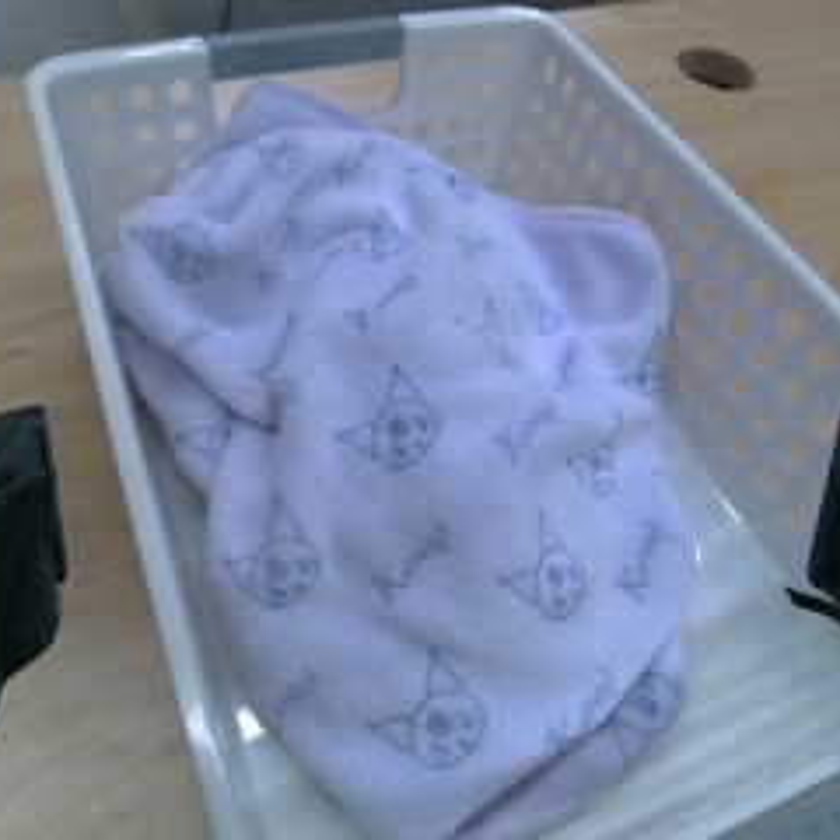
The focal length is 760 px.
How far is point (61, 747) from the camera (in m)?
0.208
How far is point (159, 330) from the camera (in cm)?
23.9
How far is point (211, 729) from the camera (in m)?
0.141
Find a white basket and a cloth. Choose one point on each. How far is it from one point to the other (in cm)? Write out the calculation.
White basket: at (512, 103), depth: about 33.8 cm
Cloth: at (390, 327), depth: about 22.4 cm
Difference across the image: about 12.9 cm
Depth difference = 33.8 - 22.4 = 11.4 cm
Total distance = sqrt(difference across the image^2 + depth difference^2) = sqrt(12.9^2 + 11.4^2) = 17.2 cm
